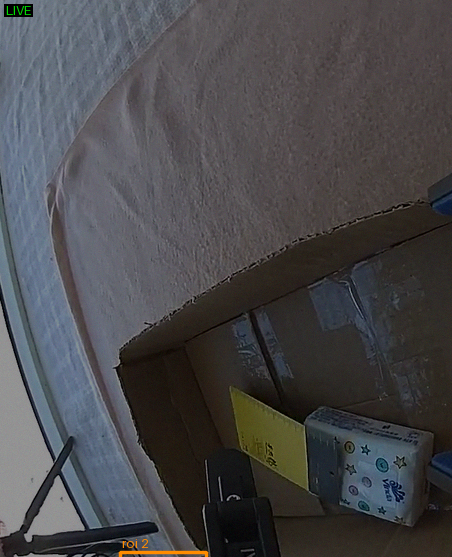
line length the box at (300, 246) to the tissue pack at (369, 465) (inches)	4.7
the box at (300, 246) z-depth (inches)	7.4
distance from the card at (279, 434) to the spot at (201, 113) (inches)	9.2
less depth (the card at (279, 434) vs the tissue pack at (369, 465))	tissue pack
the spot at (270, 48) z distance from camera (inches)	10.3
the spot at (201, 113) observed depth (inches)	12.1
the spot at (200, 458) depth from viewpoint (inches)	12.3
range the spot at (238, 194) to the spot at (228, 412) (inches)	6.3
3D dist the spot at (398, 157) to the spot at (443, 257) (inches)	2.4
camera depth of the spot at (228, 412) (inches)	12.4
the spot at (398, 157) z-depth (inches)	8.3
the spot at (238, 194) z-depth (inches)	11.4
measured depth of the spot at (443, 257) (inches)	7.6
